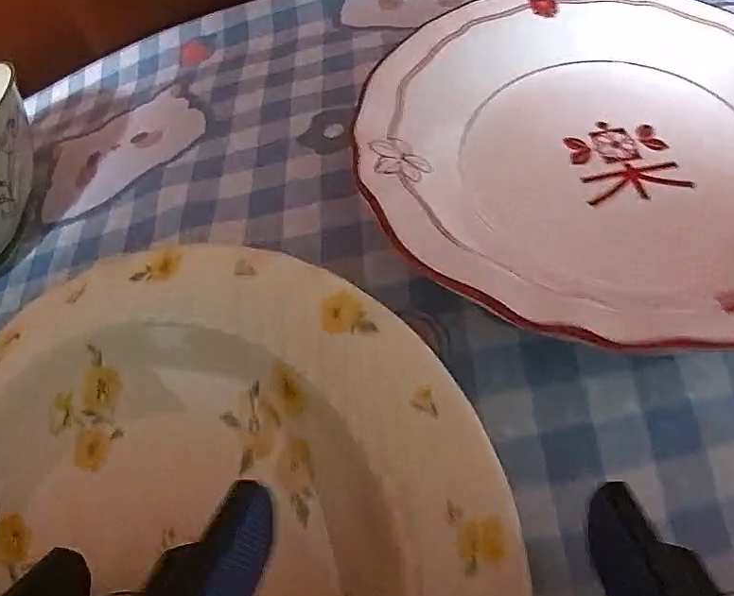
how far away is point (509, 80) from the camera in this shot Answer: 21 cm
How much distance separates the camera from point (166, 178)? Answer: 25 cm
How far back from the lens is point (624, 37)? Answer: 21 cm
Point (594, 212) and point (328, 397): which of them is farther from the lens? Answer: point (594, 212)
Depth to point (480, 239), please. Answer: 17 cm
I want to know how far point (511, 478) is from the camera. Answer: 14 cm
